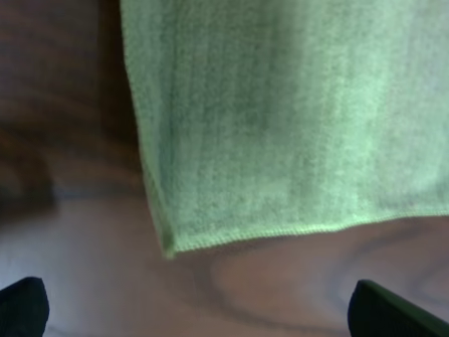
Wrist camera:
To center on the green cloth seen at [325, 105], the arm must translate right.
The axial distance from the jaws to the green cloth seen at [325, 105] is 9.5 centimeters.
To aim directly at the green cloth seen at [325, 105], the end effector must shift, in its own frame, up.
